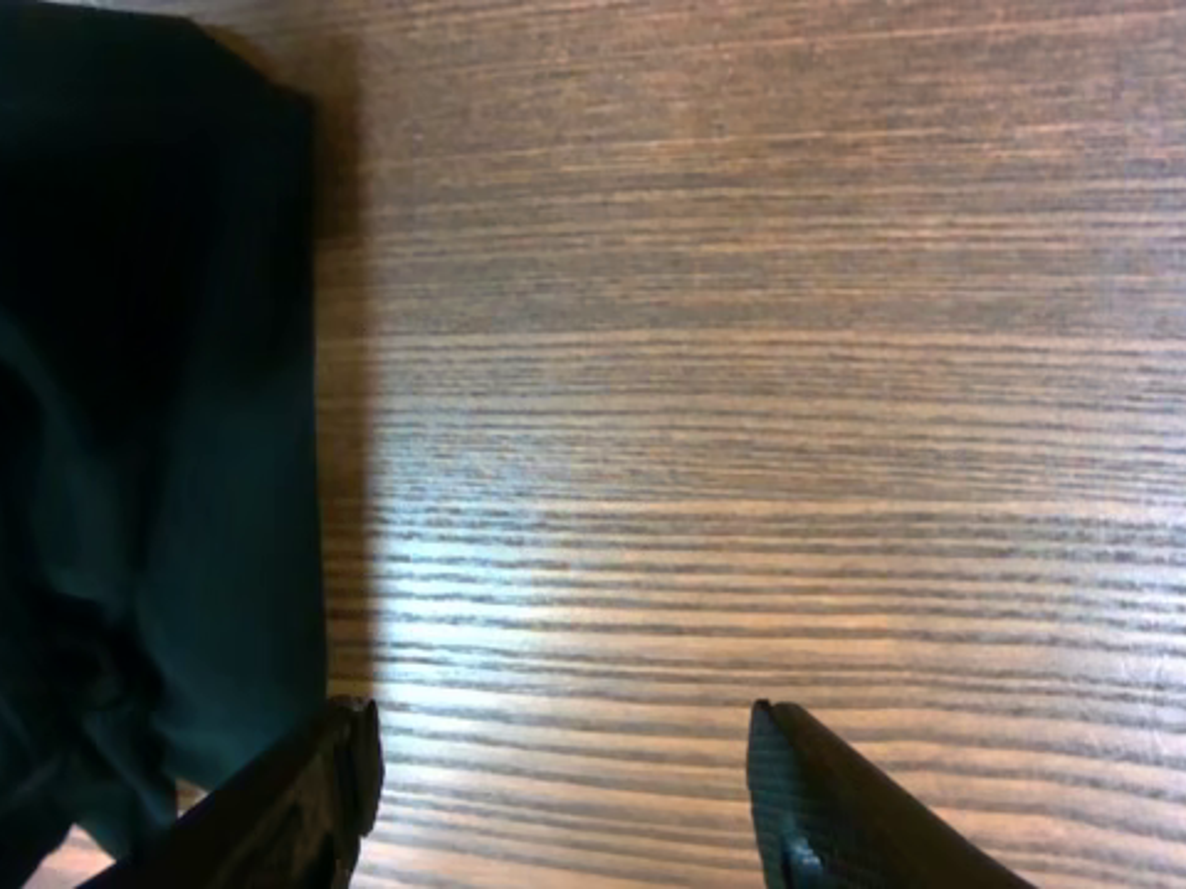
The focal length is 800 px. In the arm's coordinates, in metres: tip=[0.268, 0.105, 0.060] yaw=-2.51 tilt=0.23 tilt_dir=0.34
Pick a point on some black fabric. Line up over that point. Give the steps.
Black fabric: pixel (53, 596)
Going straight down, the gripper lands at: (644, 495)
Offset right in the image ≈ -0.143 m
Offset up in the image ≈ -0.039 m
Image right, in the arm's axes = (cos(yaw), sin(yaw)) = (cos(-2.51), sin(-2.51)) = (-0.807, -0.590)
Image up, in the arm's axes = (-sin(yaw), cos(yaw)) = (0.590, -0.807)
Move = offset right × image right + offset up × image up = -0.143 × (-0.807, -0.590) + (-0.039) × (0.590, -0.807) = (0.092, 0.116) m
Target = tip + move = (0.268, 0.105) + (0.092, 0.116) = (0.360, 0.221) m
Distance to move = √(0.092² + 0.116²) = 0.148 m
Already lined up (within 0.02 m)? 0.148 ≥ 0.02, so no
